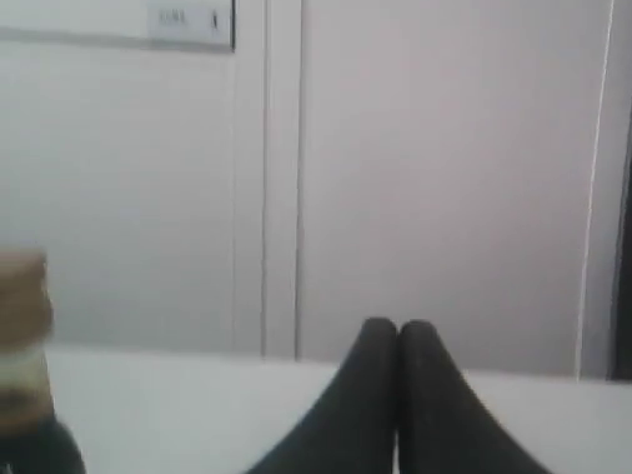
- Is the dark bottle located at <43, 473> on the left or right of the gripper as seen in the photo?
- My answer: left.
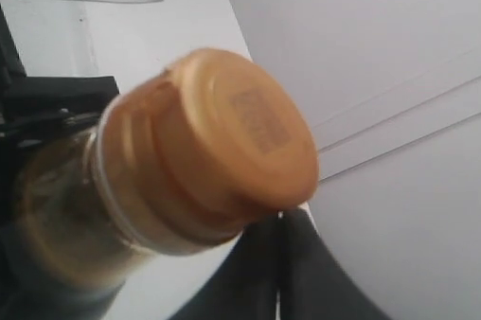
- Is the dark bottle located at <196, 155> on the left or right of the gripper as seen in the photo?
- My answer: left.
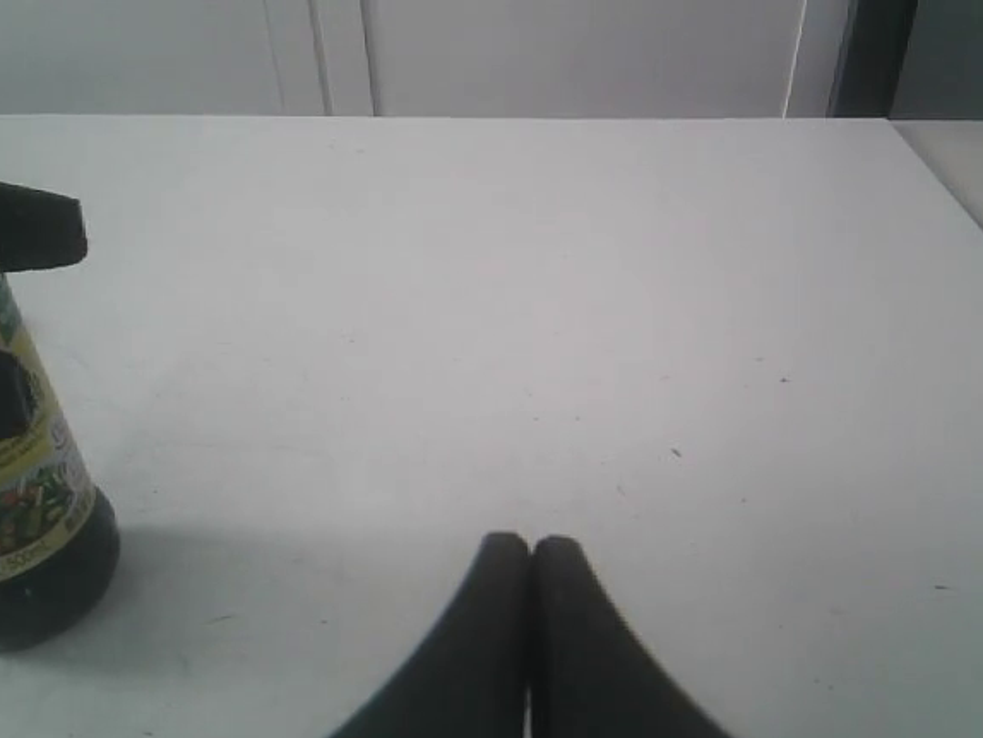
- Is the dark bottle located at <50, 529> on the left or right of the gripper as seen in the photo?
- My answer: left.
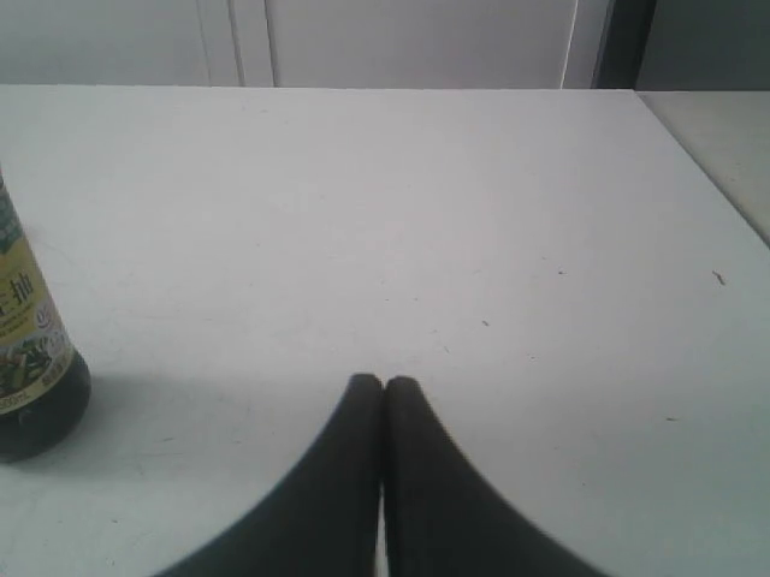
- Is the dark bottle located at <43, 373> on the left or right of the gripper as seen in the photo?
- My answer: left.
